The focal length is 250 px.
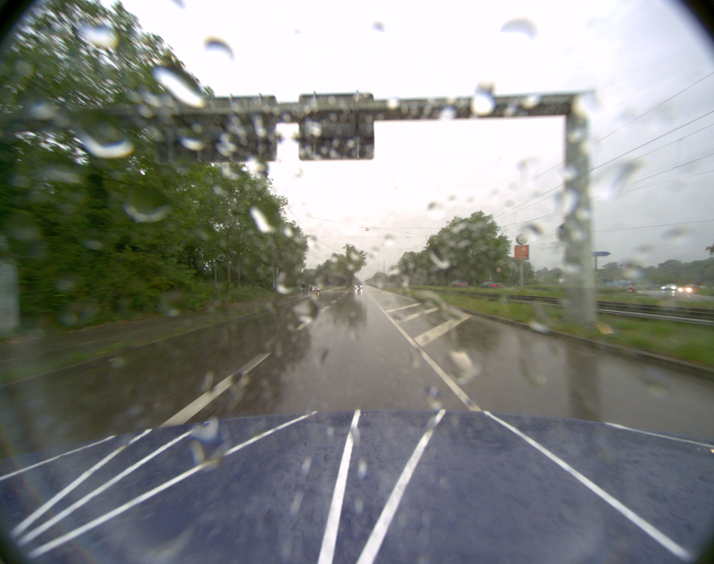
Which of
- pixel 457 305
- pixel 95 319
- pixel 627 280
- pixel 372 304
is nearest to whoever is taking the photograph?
pixel 95 319

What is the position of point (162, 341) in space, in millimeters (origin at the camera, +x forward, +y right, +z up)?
(7515, -5860, -1692)

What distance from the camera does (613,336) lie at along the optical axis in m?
6.26

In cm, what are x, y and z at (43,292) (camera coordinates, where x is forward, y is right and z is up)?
(809, -1016, -24)

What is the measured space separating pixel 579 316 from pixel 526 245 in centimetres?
1834

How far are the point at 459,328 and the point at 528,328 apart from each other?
201cm

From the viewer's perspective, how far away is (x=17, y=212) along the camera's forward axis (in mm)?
7216

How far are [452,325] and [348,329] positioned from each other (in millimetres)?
3950

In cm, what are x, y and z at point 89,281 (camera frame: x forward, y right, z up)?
(961, -1031, 11)

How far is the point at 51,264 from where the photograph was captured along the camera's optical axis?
1045 cm

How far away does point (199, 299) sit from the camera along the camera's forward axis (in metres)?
15.0

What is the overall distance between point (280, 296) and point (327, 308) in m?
15.5

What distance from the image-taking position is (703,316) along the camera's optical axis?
9.67 m

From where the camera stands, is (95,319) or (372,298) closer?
(95,319)

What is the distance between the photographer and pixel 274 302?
21701mm

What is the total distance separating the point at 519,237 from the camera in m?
22.1

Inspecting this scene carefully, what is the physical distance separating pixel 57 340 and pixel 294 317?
26.5 feet

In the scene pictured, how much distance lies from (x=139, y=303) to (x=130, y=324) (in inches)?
47.2

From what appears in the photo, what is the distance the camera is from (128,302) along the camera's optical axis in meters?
10.8

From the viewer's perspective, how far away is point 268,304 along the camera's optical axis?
1974cm

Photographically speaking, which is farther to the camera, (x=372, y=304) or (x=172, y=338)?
(x=372, y=304)

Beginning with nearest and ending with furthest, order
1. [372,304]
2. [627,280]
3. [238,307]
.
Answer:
1. [238,307]
2. [372,304]
3. [627,280]

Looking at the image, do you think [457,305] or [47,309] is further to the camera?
[457,305]
